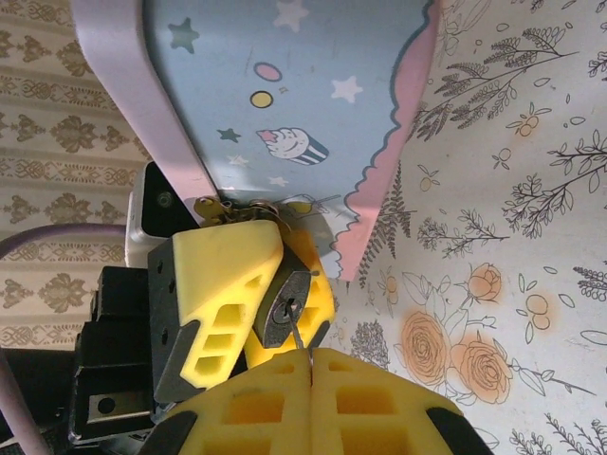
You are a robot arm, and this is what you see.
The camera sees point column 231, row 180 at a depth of 12.1 cm.
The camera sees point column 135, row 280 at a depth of 16.3 cm.
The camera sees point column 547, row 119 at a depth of 14.3 cm.
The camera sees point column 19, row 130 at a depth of 63.2 cm.
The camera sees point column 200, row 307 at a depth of 11.2 cm.
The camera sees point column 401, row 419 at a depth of 6.1 cm.
